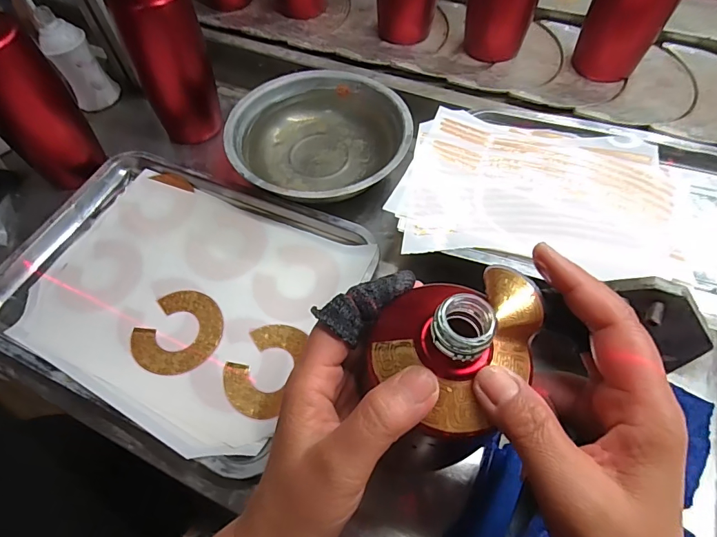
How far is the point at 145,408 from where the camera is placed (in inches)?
13.50

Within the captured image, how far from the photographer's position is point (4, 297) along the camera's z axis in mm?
408

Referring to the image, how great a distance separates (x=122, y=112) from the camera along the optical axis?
588 millimetres

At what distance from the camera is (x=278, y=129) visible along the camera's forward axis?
1.680 ft

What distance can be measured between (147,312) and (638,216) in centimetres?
46.6

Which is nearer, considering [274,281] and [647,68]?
[274,281]

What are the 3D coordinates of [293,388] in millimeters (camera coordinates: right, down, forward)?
(-33, 60, 212)

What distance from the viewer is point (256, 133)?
0.497 meters

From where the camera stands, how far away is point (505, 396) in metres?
0.185

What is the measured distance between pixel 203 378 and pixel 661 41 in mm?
696

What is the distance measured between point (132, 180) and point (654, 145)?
0.562 m

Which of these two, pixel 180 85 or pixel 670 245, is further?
pixel 180 85

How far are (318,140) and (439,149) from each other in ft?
0.517

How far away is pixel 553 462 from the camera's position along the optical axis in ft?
0.554

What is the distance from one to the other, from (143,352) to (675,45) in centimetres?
73.2

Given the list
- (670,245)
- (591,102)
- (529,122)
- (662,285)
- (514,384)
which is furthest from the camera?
(591,102)

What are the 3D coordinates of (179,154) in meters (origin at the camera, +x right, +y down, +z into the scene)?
(-0.223, -0.141, 0.518)

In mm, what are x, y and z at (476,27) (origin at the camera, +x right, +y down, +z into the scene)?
(149, -307, 556)

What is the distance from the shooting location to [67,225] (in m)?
0.455

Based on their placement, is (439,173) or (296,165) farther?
(296,165)

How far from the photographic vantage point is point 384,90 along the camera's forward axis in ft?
1.677

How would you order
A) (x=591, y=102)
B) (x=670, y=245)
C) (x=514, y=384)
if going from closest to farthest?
1. (x=514, y=384)
2. (x=670, y=245)
3. (x=591, y=102)

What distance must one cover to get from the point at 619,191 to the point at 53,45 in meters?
0.655
